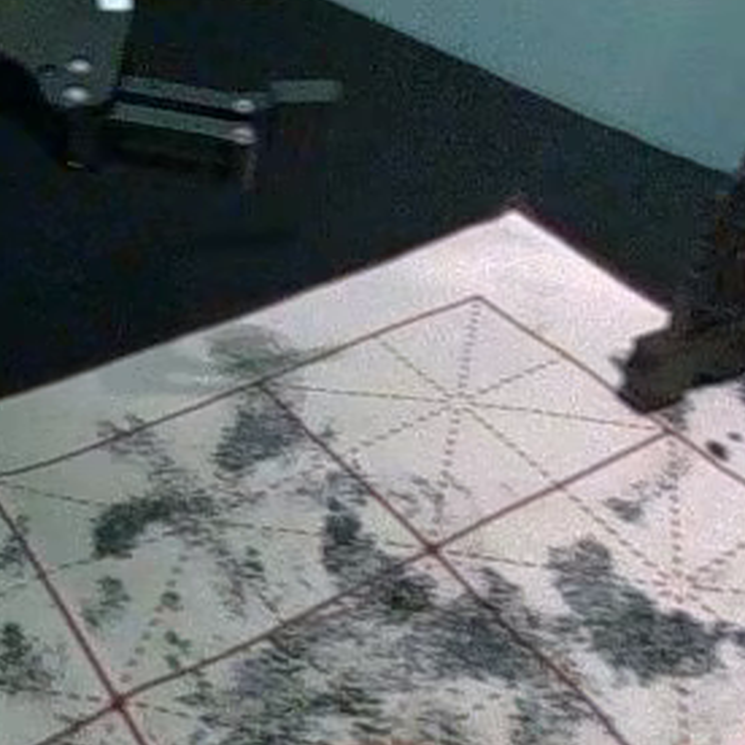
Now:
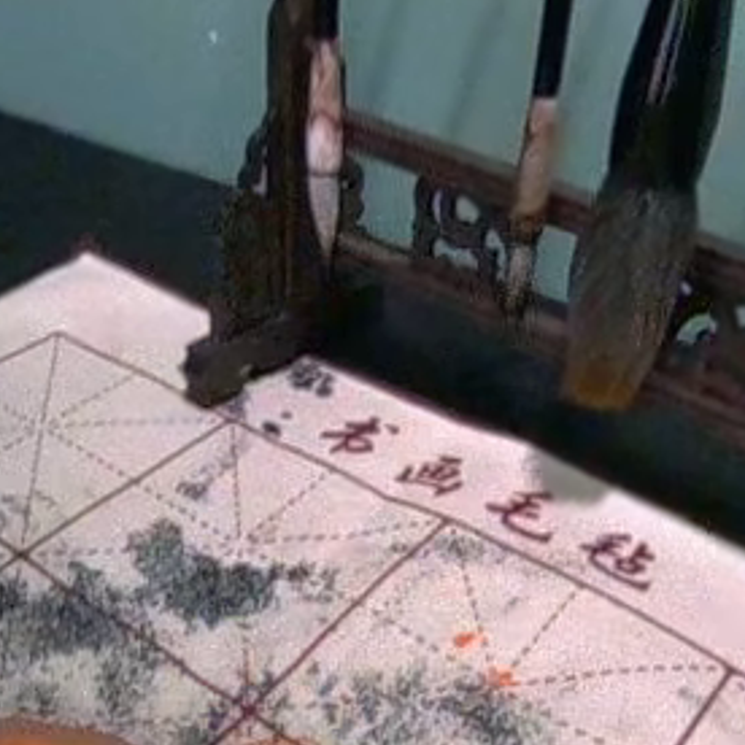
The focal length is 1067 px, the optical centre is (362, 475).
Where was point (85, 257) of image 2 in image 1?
[511, 216]
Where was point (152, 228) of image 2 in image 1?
[583, 191]
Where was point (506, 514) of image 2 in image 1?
out of view
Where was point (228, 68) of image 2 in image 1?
[700, 20]
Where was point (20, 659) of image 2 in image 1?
[425, 674]
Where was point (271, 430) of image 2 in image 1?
[716, 452]
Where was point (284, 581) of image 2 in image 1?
[732, 645]
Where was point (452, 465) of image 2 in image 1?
out of view
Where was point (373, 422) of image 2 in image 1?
out of view
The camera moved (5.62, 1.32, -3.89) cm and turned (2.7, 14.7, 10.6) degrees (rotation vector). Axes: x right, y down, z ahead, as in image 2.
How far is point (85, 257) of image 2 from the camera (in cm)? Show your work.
Same point in image 1: (511, 216)
Lens distortion: small
Without the rotation = (511, 216) rotated by (-2.7, -14.7, -10.6) degrees = (192, 271)
Disparity in x = 192 − 85 = 107 px
Pixels from centre = 192 − 362 = -170 px
Depth = (focal length × move right − pixels from centre × move ahead) / disparity = (1067 × 5.62 − (-170) × (-3.89)) / 107 = (5996.54 − 661.3) / 107 = 5335.24 / 107 = 49.9 cm
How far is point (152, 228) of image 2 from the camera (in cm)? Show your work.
Same point in image 1: (583, 191)
Lens distortion: small
Without the rotation = (583, 191) rotated by (-2.7, -14.7, -10.6) degrees = (257, 238)
Disparity in x = 257 − 152 = 105 px
Pixels from centre = 257 − 362 = -105 px
Depth = (focal length × move right − pixels from centre × move ahead) / disparity = (1067 × 5.62 − (-105) × (-3.89)) / 105 = (5996.54 − 408.45) / 105 = 5588.09 / 105 = 53.2 cm
